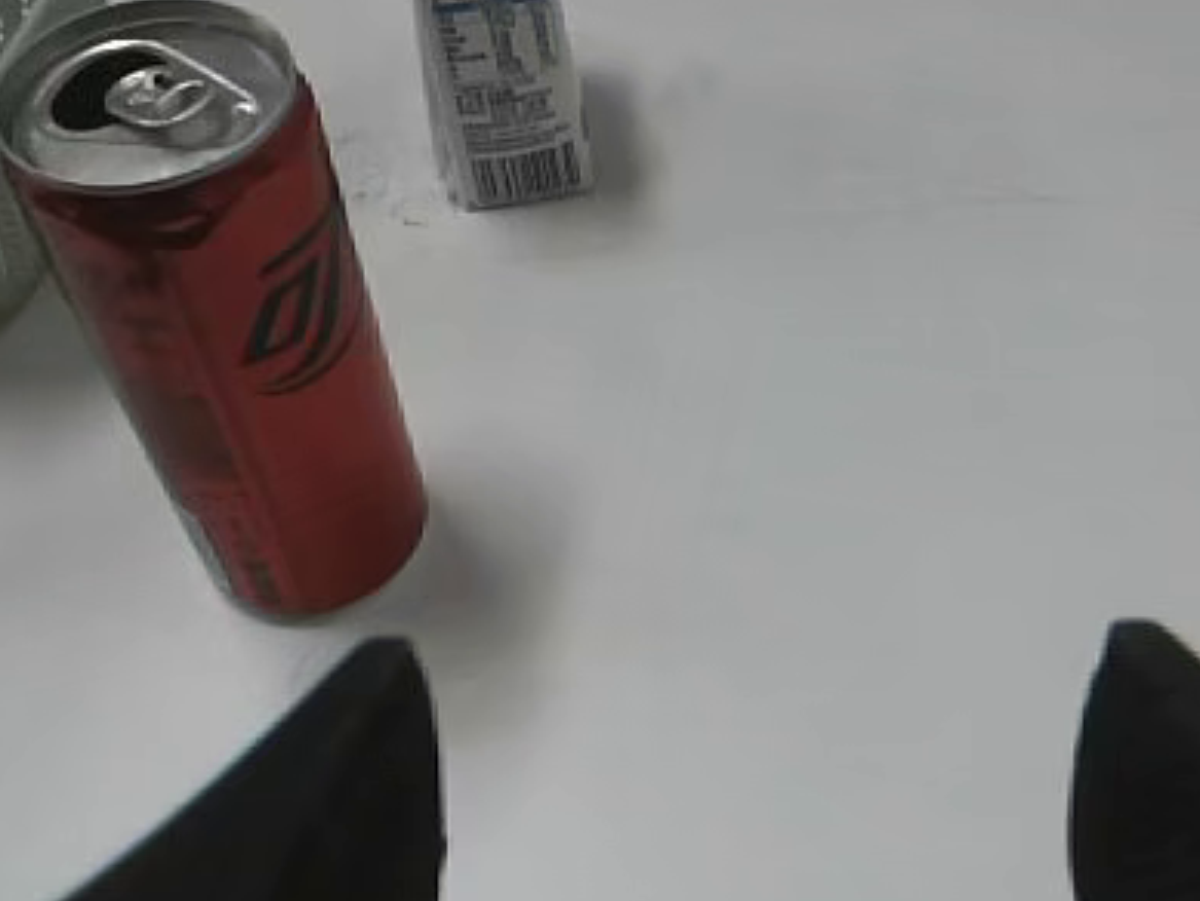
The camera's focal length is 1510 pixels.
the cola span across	2.0 in.
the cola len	5.7 in.
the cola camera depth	11.5 in.
